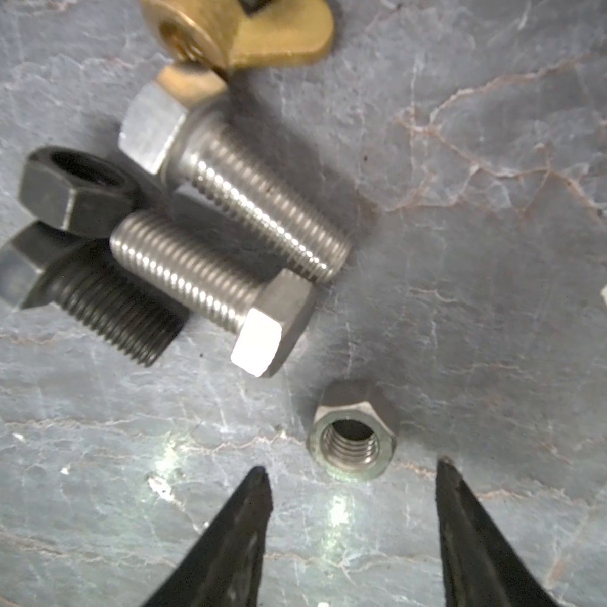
Q1. If someone looked at this image through the back of the sheet, on which side of the silver nut at x=350, y=431 would they see the screws at x=192, y=273, left or right?
A. left
B. right
A1. B.

Q2. Suppose the silver nut at x=350, y=431 and the screws at x=192, y=273 switched positions. On which side of the silver nut at x=350, y=431 would the screws at x=192, y=273 then be, left or right?
A. right
B. left
A2. A.

Q3. With a gradient filter shading the upper part of the frame, which of the silver nut at x=350, y=431 or the screws at x=192, y=273 receives heavier shading?
A. the silver nut
B. the screws
A3. B.

Q4. Going from the bottom of the image toward the top, which do you get to later: the silver nut at x=350, y=431 or the screws at x=192, y=273?
A. the screws
B. the silver nut
A4. A.

